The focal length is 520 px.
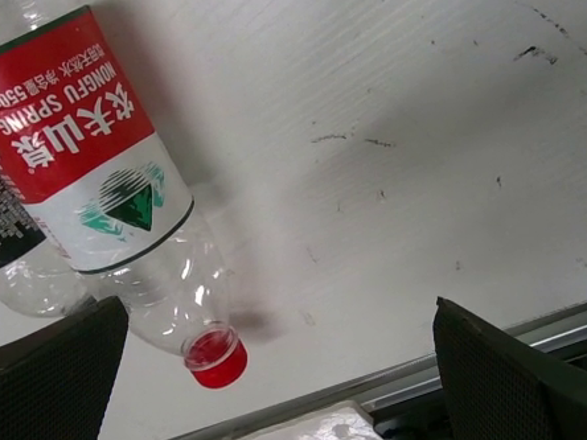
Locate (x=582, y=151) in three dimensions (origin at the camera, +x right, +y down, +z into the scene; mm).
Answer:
(118, -28, 210)

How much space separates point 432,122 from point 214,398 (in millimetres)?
254

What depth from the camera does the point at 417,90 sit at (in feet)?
0.688

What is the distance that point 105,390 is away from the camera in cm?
13.3

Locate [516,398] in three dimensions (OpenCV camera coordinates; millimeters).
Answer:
(40, 32, 90)

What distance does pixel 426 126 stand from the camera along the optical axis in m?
0.218

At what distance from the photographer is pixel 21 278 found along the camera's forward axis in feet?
0.799

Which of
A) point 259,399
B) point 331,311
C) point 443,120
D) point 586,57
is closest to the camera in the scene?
point 586,57

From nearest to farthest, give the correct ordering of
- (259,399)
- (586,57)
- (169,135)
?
1. (586,57)
2. (169,135)
3. (259,399)

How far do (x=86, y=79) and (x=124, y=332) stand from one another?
0.094m

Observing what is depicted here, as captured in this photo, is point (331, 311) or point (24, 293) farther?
point (331, 311)

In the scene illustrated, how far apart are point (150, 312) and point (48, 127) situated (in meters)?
0.092

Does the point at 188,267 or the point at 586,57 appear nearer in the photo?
the point at 586,57

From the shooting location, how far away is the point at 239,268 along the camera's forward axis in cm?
28.6

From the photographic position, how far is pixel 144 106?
238 mm

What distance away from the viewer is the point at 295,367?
0.328 metres

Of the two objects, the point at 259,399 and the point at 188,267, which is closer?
the point at 188,267

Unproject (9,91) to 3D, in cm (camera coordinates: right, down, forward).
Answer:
(-9.6, -4.3, 17.7)

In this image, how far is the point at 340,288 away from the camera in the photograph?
0.280 metres

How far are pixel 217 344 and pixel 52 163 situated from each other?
12.6cm

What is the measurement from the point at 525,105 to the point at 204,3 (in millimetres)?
132

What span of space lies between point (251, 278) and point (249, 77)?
11.4 centimetres

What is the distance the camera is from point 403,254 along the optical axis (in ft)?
0.847
